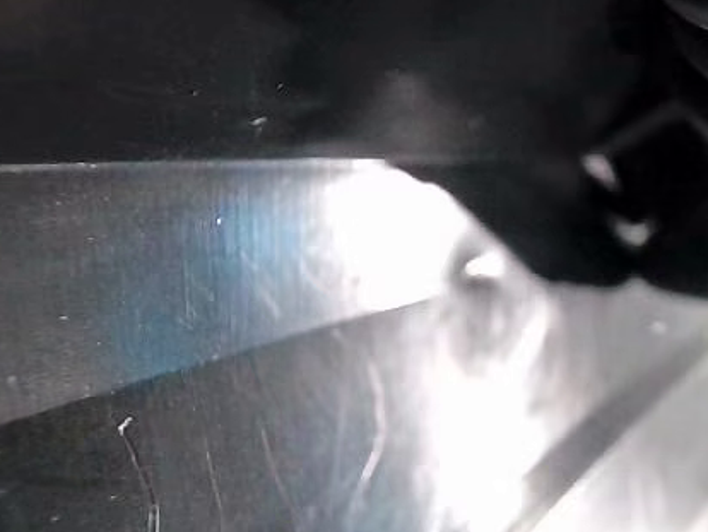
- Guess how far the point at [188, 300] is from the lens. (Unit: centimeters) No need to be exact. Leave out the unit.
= 7
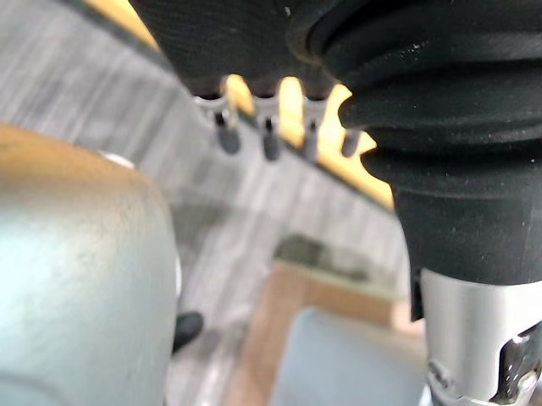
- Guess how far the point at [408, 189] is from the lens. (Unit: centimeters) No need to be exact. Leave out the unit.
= 7
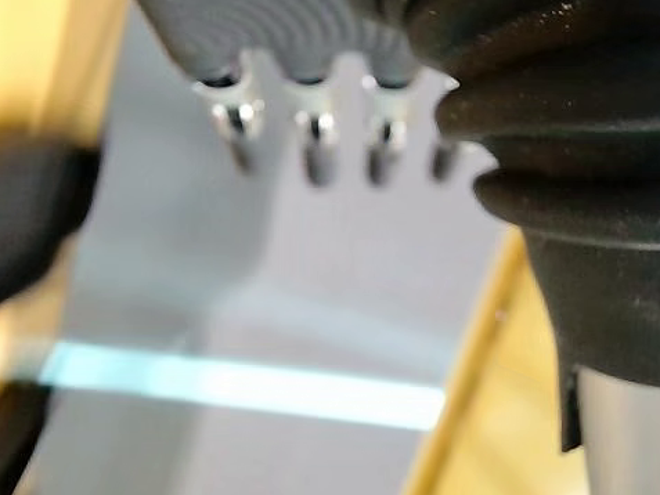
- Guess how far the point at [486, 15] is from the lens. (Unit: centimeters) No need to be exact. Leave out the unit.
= 6
